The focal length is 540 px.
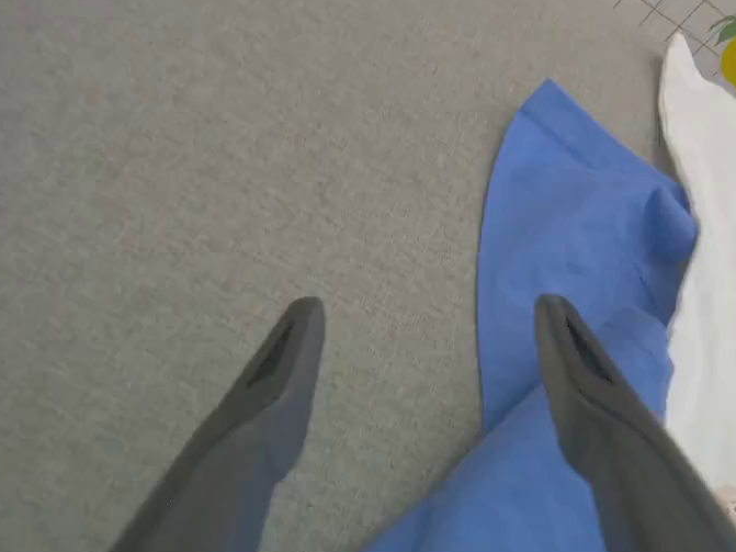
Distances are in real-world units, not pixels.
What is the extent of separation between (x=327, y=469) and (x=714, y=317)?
0.205 m

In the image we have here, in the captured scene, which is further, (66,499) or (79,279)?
(79,279)

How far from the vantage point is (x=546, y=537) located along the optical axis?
0.164 meters

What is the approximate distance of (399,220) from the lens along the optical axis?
0.732 feet

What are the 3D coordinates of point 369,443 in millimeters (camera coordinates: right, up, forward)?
(1, -58, 185)

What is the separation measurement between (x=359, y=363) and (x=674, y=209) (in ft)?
0.555

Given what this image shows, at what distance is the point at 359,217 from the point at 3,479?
14.3 centimetres

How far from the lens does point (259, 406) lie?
0.088 m

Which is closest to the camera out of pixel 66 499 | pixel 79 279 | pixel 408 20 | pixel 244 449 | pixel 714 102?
pixel 244 449

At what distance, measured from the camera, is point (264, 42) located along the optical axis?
0.245 meters

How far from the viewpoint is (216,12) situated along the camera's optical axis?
246 millimetres

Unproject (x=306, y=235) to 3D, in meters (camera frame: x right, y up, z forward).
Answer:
(-0.023, 0.016, 0.209)

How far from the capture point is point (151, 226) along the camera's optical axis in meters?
0.195

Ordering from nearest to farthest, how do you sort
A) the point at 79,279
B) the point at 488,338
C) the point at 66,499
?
the point at 66,499 < the point at 79,279 < the point at 488,338

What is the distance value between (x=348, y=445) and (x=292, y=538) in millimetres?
33

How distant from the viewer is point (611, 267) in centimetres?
23.8

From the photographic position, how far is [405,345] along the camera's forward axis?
202mm

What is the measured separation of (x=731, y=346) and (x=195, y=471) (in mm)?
267

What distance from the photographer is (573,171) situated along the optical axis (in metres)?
0.257

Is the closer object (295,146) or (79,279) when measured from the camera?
(79,279)

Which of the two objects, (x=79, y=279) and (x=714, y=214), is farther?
(x=714, y=214)

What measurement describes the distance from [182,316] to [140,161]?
6.2 centimetres

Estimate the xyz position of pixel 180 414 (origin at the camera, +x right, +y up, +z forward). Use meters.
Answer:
(-0.059, -0.044, 0.174)
